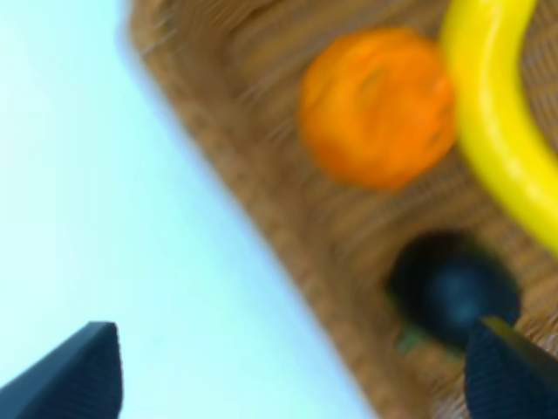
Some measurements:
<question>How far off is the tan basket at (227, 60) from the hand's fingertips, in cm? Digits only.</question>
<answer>18.9</answer>
